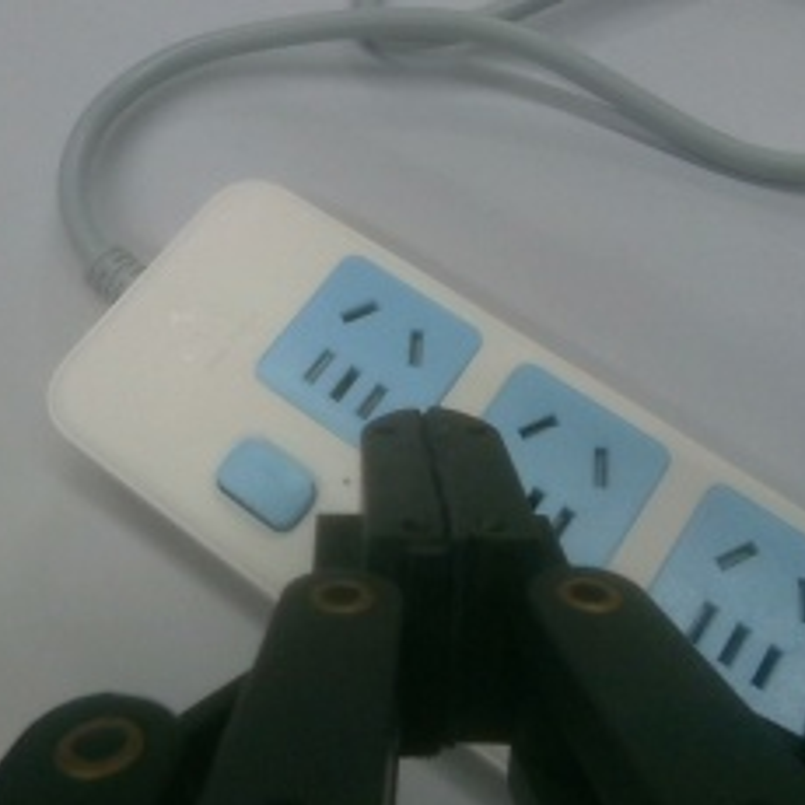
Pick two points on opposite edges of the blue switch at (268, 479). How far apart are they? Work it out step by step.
Real size ≈ 1.2 cm
Edges: (249, 508), (285, 457)
Apparent size = √((285 - 249)² + (508 - 457)²) = 62 px
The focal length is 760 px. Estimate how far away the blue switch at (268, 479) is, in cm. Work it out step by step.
Depth = focal length · real size / apparent size = 760 · 1.2 / 62 = 14.7 cm
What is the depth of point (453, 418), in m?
0.121
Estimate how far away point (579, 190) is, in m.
0.198
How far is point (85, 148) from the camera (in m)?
0.193
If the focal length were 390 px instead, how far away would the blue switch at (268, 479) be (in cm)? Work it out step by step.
Depth = focal length · real size / apparent size = 390 · 1.2 / 62 = 7.5 cm
